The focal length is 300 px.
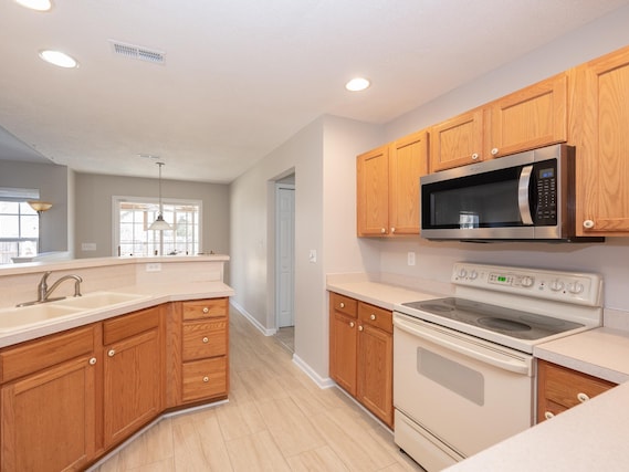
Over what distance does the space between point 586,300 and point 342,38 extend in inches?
71.7

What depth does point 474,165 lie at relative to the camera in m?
1.79

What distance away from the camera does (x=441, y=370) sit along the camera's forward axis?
1.64m

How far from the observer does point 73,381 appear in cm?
152

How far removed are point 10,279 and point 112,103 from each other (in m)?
1.51

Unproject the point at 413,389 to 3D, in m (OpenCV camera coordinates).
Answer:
(0.57, 0.89, 1.79)

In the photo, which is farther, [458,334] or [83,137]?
[83,137]

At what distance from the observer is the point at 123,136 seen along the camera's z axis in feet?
10.5

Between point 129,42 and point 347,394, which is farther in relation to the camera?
point 347,394

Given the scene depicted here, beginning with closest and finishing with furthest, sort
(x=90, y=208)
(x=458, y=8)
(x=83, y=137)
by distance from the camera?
(x=458, y=8) < (x=83, y=137) < (x=90, y=208)

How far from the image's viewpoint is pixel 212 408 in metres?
2.31

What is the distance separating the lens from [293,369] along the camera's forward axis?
3.02 metres

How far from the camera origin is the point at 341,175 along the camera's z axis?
2.73m

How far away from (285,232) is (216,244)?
251 cm

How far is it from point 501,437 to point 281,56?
7.38ft

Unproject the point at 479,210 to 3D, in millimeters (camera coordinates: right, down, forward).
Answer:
(950, -148, 1803)

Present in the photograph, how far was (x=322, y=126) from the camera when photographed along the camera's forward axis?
2.67m

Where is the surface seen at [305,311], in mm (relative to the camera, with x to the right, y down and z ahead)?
(-97, 745, 2981)

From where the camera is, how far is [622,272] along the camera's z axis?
4.94 feet

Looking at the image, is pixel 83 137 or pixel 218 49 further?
pixel 83 137

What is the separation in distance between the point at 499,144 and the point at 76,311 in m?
2.65

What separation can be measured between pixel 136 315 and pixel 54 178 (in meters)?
4.01

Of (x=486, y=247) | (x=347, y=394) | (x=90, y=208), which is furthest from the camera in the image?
(x=90, y=208)
